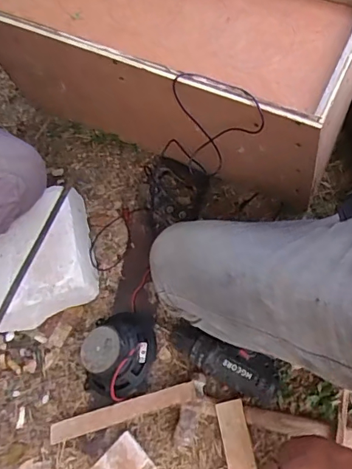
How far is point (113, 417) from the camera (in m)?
0.682
